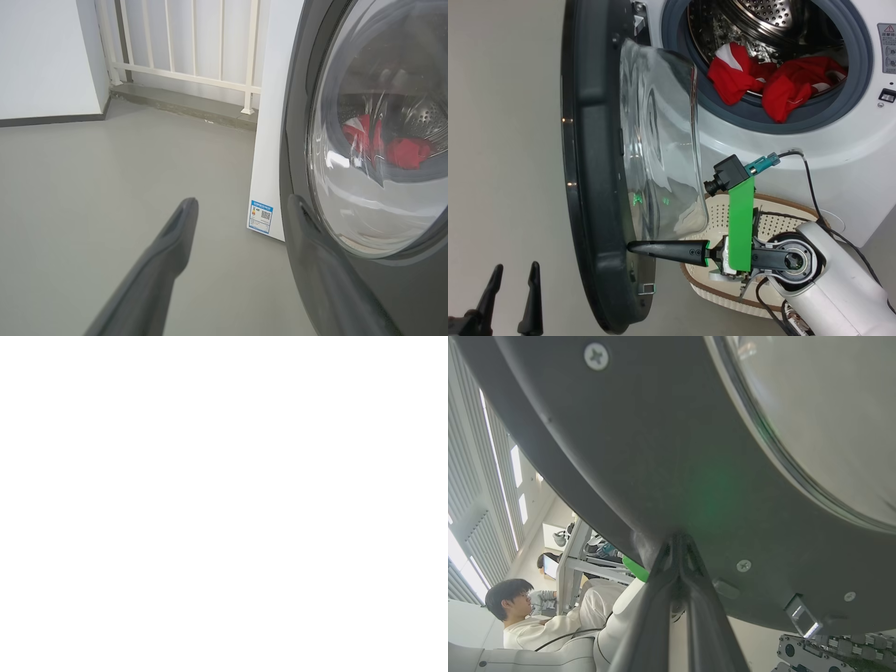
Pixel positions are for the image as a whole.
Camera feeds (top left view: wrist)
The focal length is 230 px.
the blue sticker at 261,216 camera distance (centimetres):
61.2
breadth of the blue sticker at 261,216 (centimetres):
6.2
